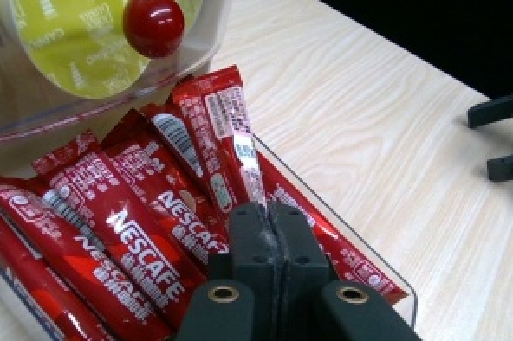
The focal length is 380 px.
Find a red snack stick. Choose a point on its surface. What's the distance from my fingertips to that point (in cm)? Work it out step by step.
Where the fingertips would meet: at (262, 232), depth ~ 11.4 cm
Red snack stick: at (118, 303), depth ~ 12.4 cm
Forward = object depth - fingertip depth = 12.4 - 11.4 = 1.0 cm
Right of the fingertips ~ -4.7 cm
Down from the fingertips ~ 2.4 cm
Distance = sqrt(forward**2 + right**2 + down**2) = sqrt(1.0**2 + (-4.7)**2 + 2.4**2) = 5.4 cm
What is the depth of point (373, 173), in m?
0.31
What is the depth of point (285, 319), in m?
0.08
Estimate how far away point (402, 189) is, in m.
0.31
